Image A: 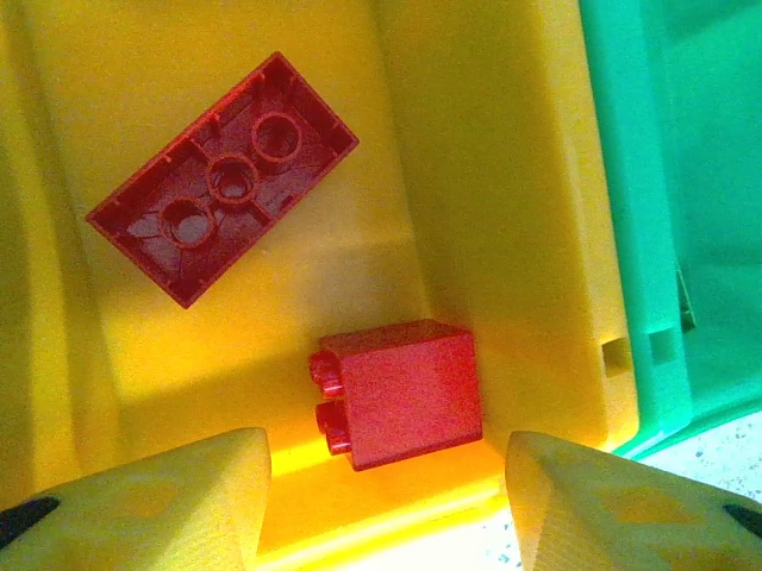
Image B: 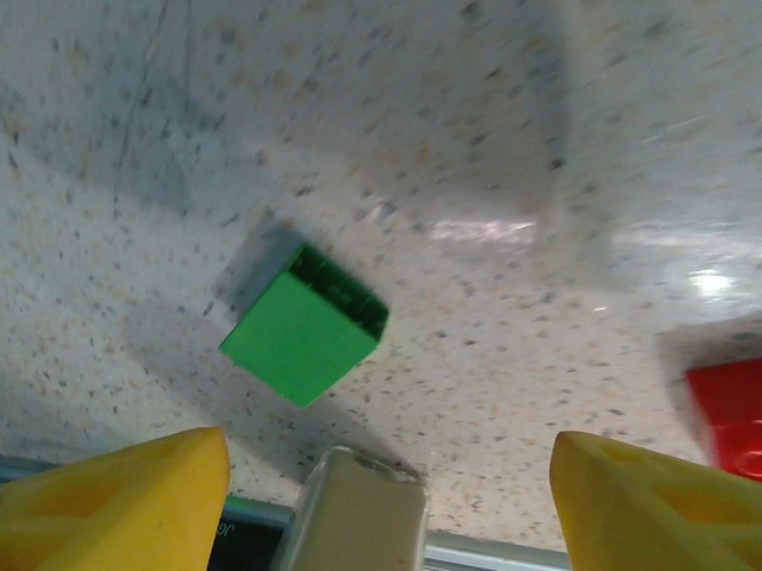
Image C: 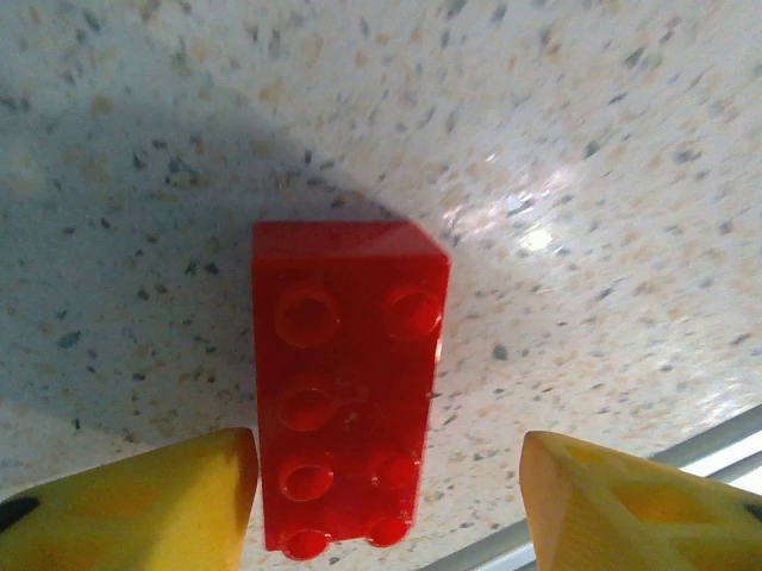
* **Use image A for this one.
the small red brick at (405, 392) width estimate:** 0.05 m
